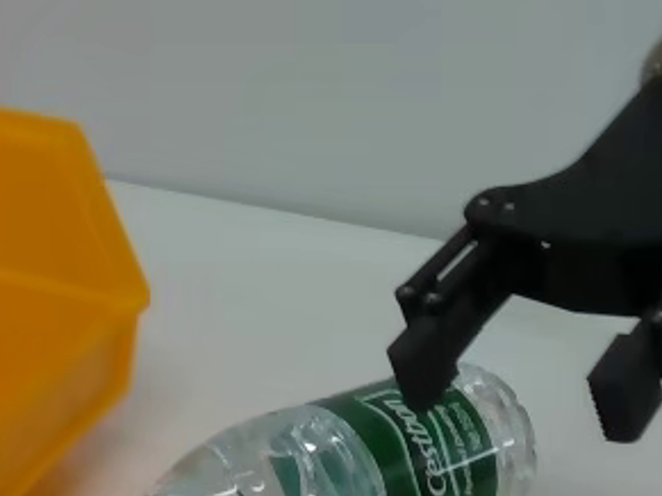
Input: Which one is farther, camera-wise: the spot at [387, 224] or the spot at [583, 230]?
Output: The spot at [387, 224]
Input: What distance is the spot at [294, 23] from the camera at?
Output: 81.1 cm
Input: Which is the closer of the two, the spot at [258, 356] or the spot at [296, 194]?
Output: The spot at [258, 356]
